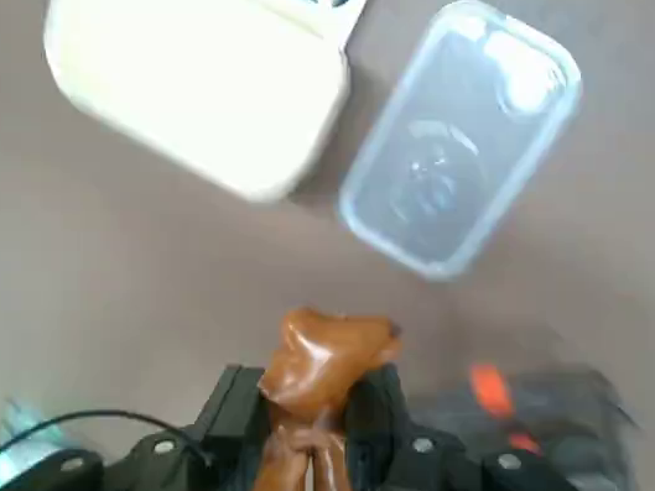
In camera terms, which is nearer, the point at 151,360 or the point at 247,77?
the point at 247,77

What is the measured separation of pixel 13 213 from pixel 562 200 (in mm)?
520

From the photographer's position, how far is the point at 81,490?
9.3cm

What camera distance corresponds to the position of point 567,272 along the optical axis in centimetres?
35.8

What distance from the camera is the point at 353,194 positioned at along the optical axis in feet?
1.276

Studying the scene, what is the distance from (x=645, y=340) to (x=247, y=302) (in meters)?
0.329

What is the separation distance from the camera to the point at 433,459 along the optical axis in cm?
9.6

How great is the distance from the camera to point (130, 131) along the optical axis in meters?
0.324

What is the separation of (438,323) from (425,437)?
0.303 metres

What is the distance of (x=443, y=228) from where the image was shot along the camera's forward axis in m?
0.375

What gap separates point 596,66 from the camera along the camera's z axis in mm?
317

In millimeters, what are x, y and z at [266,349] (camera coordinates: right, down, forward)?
(-57, 98, 454)

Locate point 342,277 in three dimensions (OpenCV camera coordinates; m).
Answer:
(0.013, 0.027, 0.412)

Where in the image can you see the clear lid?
(462, 140)

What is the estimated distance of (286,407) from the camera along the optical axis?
0.126 metres

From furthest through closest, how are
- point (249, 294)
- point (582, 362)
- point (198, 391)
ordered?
point (198, 391)
point (249, 294)
point (582, 362)

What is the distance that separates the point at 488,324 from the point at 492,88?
0.185 m

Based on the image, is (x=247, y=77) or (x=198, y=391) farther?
(x=198, y=391)
